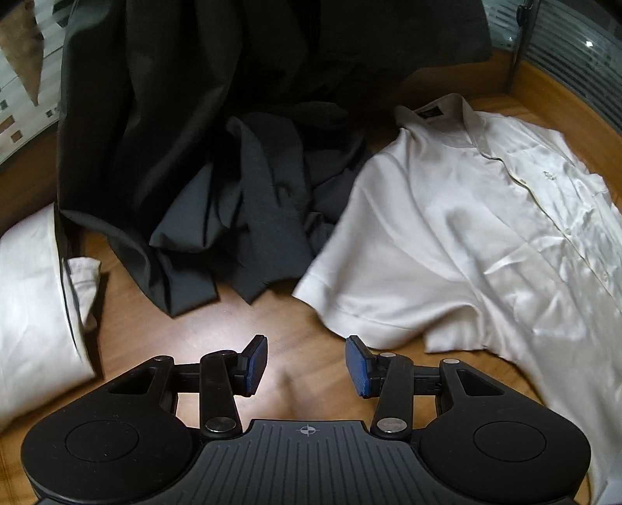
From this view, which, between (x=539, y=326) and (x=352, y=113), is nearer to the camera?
(x=539, y=326)

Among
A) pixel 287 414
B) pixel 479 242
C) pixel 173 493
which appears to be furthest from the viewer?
pixel 479 242

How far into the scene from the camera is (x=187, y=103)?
19.2 centimetres

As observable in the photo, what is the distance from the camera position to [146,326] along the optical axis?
8.67 inches

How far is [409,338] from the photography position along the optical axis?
20.9 cm

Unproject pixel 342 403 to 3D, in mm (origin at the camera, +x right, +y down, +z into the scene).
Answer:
(22, 99, 195)

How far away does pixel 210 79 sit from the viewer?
0.608 feet

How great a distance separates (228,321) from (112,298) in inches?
4.87

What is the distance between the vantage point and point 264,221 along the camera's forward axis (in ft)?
0.70

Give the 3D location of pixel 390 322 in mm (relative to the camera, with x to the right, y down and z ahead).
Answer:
(57, 41, 208)

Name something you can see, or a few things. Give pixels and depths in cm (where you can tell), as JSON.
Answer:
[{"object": "dark neck label", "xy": [427, 113], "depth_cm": 41.4}, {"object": "cream shirt", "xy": [466, 241], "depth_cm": 27.3}, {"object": "folded white garment", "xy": [35, 295]}]

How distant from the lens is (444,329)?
0.699ft

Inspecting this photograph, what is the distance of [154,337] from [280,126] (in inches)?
8.52

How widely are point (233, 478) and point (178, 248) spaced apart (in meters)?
0.19

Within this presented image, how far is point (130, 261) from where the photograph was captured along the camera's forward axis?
0.731 feet

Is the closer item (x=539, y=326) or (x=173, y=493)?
(x=173, y=493)

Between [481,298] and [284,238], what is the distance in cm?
17.3

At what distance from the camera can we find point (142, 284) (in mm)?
223
